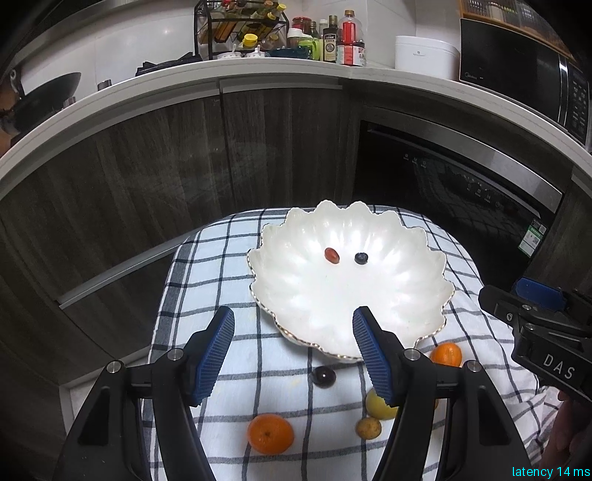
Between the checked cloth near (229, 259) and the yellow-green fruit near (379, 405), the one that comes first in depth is the yellow-green fruit.
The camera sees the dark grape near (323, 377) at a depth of 221 mm.
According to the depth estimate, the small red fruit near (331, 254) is 366 mm from the camera.
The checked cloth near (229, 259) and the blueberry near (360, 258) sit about 220 mm from each other.
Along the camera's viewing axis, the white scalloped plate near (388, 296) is 317 mm out.
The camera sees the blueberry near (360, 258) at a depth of 361 mm.
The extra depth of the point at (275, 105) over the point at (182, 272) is 104 mm.
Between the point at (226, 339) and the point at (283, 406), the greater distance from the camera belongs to the point at (283, 406).
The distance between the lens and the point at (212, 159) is 453 mm.
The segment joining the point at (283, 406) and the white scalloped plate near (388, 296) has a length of 215 mm.
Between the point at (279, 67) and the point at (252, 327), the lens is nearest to the point at (252, 327).
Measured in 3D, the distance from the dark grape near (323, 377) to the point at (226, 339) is 166 mm.
